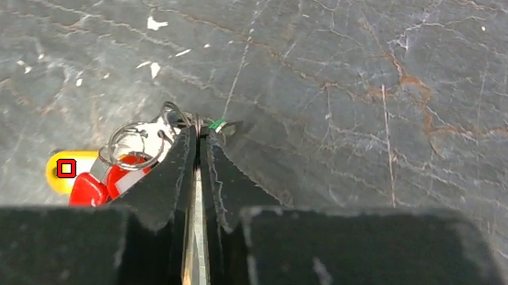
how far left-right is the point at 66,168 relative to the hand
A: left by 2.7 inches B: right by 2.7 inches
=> A: left by 2.7 inches
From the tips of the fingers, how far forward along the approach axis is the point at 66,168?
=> 0.7 inches
